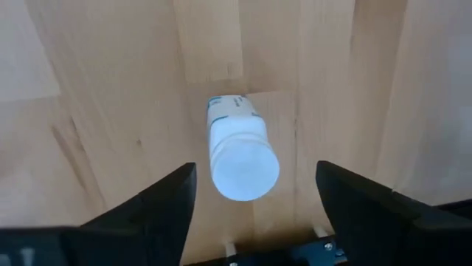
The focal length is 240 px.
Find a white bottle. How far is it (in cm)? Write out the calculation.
Position in the image: (243, 158)
Edges: (209, 150), (270, 145)
Size in the image = sqrt((270 - 209)^2 + (150 - 145)^2) = 61 px
Real size: about 3.5 cm
Distance = focal length * real size / size in the image = 240 * 3.5 / 61 = 13.8 cm
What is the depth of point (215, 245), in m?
0.27
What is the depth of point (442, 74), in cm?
22.0
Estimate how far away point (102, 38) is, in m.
0.17
